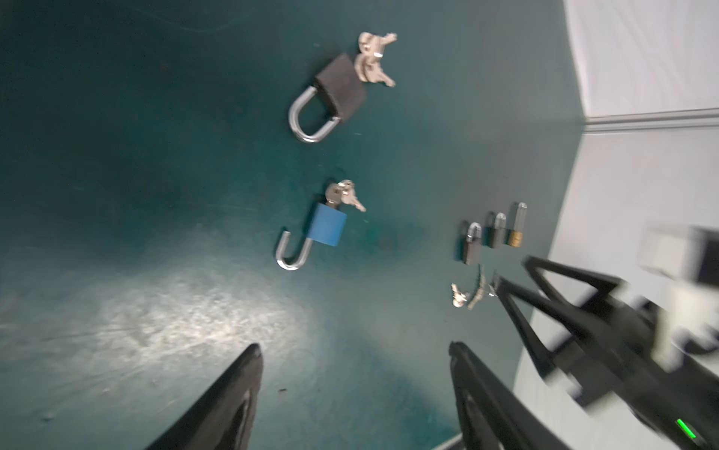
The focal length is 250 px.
farther target (the dark padlock at 338,86, the key at 348,186) ... The key.
the dark padlock at 338,86 size along longest axis ... 2.3 inches.
